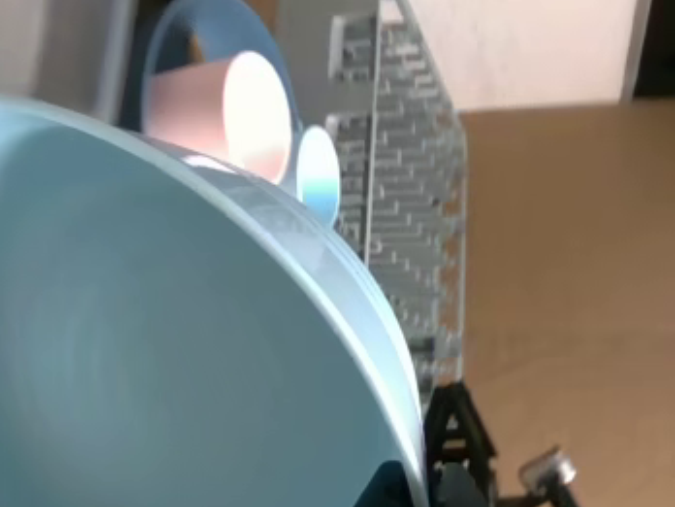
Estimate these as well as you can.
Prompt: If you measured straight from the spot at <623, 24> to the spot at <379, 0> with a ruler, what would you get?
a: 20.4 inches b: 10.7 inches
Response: a

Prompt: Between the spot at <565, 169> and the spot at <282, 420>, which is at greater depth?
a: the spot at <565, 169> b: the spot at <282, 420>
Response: a

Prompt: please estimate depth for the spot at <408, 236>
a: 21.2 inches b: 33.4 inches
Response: b

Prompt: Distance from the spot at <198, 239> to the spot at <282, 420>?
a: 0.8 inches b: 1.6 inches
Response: b

